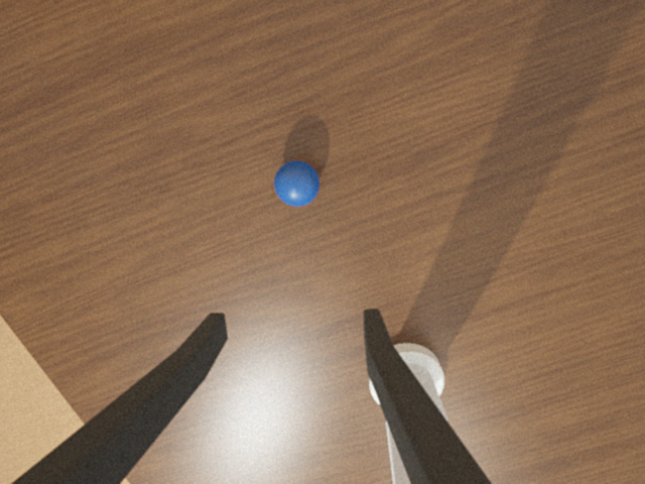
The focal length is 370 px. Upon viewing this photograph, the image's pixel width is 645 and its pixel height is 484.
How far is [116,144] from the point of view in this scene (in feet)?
1.25

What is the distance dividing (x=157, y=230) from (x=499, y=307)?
15.57 inches

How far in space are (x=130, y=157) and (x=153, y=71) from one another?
88 mm

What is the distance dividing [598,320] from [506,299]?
118 mm

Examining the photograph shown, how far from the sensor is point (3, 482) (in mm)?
1721

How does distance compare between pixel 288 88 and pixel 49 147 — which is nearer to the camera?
pixel 288 88

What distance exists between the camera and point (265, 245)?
1.336 ft

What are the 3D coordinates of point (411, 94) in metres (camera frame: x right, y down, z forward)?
(0.088, -0.143, 0.349)

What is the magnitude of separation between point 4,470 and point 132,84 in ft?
6.97

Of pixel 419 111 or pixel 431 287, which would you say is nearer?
pixel 419 111

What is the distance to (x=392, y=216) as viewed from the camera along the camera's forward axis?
1.275 ft

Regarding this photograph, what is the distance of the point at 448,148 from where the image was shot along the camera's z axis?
0.36 meters

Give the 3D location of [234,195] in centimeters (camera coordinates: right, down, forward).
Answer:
(-9.1, -4.9, 39.1)

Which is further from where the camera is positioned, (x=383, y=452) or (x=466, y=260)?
(x=383, y=452)

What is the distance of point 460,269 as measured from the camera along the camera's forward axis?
0.40 m

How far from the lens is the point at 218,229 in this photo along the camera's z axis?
1.327ft

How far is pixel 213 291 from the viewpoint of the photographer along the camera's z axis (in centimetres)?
42.9
